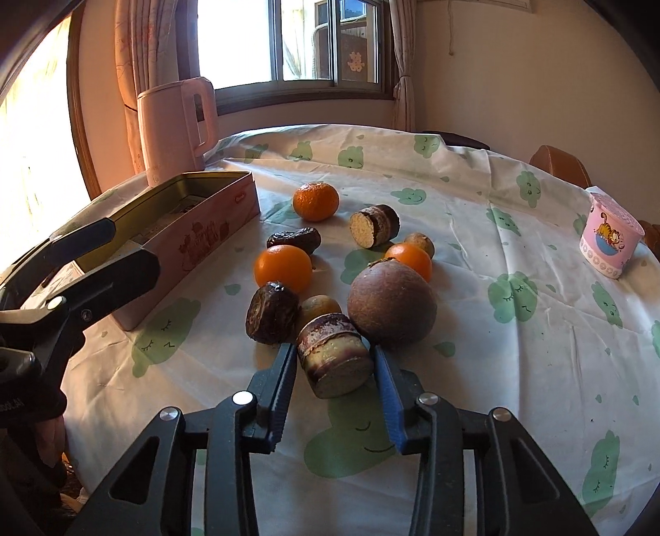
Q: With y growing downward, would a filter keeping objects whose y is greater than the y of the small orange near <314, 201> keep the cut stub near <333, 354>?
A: Yes.
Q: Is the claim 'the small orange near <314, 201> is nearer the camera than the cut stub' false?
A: Yes.
